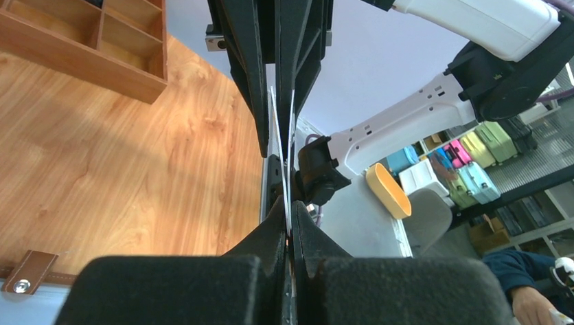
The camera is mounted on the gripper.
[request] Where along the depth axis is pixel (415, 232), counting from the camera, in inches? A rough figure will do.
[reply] That's 62 inches.
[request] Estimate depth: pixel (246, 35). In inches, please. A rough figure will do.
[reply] Estimated at 5 inches.
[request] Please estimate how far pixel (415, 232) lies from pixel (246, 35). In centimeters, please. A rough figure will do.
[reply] My estimate is 165 centimeters.
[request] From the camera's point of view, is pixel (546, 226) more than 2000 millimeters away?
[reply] Yes.
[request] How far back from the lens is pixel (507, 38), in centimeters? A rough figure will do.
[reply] I'd say 29 centimeters.
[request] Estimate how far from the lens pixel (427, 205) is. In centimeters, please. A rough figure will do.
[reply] Around 156 centimeters.
